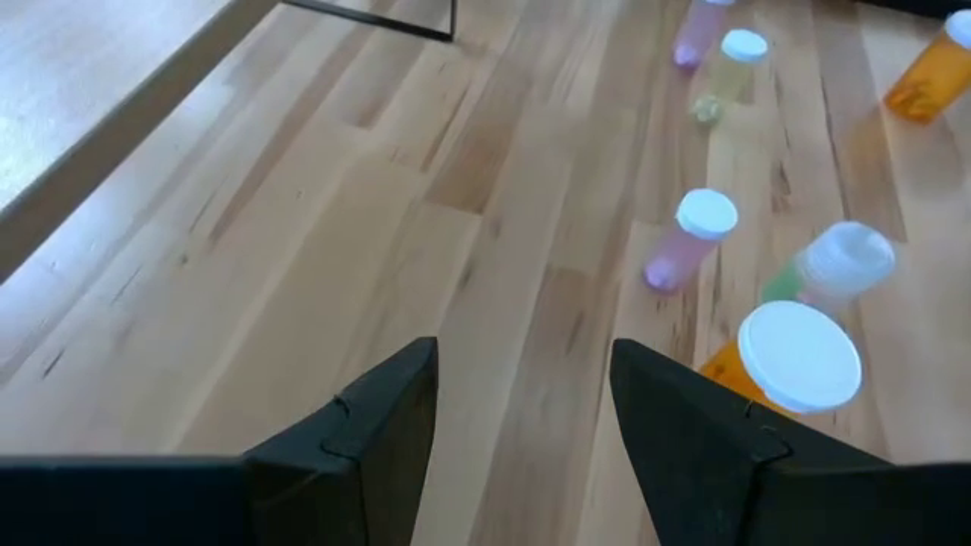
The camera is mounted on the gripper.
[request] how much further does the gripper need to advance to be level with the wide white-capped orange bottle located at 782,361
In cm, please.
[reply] 6.9 cm
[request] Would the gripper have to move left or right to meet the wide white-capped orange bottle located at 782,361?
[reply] Right
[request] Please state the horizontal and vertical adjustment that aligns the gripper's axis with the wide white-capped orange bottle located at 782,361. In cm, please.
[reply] Right by 10.2 cm and down by 3.9 cm
